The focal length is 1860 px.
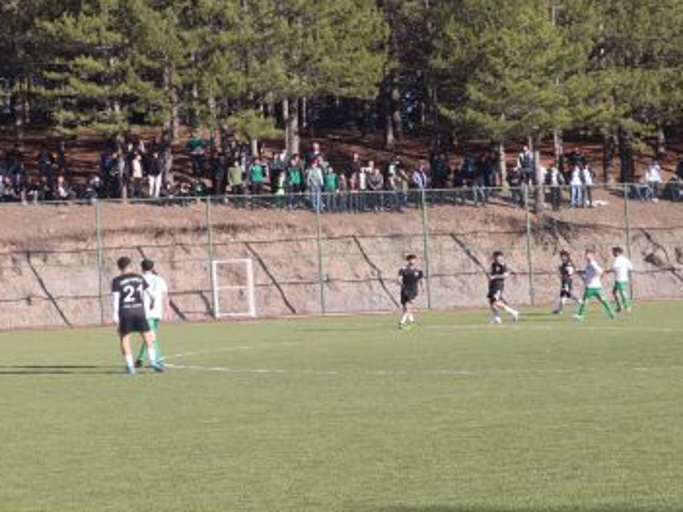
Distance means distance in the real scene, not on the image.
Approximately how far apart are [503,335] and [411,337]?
219cm

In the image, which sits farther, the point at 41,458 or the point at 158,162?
the point at 158,162

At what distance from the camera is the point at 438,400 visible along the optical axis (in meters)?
24.0

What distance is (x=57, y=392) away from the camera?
2831 cm

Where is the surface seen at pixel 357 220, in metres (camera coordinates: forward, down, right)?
(67.11, -1.26, 0.56)

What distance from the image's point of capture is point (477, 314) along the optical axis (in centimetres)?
5719

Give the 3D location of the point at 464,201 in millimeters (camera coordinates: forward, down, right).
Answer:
(69280, -2026, 4559)

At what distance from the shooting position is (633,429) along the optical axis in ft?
62.8

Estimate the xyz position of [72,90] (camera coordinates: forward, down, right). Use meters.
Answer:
(73.97, -6.57, -10.67)

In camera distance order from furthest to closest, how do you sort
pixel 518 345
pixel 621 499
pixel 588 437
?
pixel 518 345 > pixel 588 437 > pixel 621 499

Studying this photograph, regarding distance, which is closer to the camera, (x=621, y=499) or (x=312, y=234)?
(x=621, y=499)

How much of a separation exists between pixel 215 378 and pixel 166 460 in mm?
12101

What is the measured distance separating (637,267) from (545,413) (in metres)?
48.6

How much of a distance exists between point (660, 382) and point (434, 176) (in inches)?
2009

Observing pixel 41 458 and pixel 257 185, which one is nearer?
pixel 41 458

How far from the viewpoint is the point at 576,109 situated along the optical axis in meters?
79.7

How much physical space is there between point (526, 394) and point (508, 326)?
2252 centimetres

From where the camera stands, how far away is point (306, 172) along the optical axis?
2867 inches

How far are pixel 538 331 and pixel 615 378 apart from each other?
16.5 m

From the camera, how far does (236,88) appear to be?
7571cm

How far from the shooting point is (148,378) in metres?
30.9

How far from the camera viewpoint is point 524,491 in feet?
49.1

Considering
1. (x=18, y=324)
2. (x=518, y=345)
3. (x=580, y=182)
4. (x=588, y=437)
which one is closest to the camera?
(x=588, y=437)
